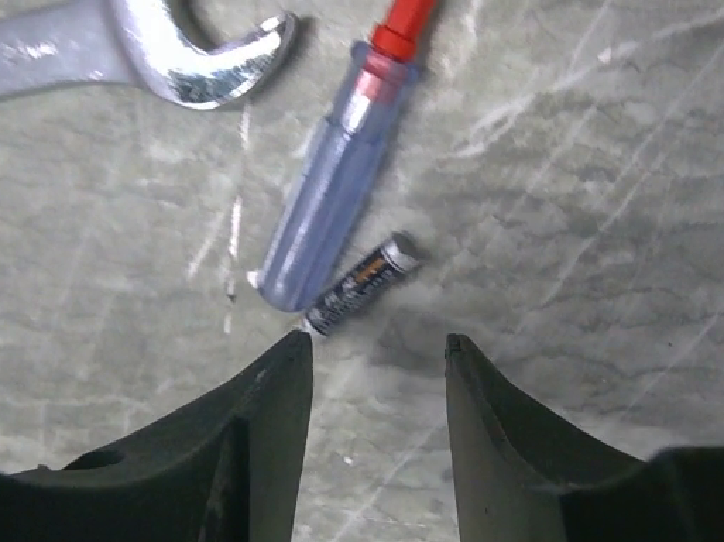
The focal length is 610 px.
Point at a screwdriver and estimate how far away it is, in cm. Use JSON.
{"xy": [352, 133], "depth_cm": 14.2}
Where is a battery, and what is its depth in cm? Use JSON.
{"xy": [394, 260], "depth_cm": 15.5}
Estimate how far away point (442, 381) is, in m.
0.168
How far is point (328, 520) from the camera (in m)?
0.192
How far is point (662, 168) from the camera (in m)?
0.138
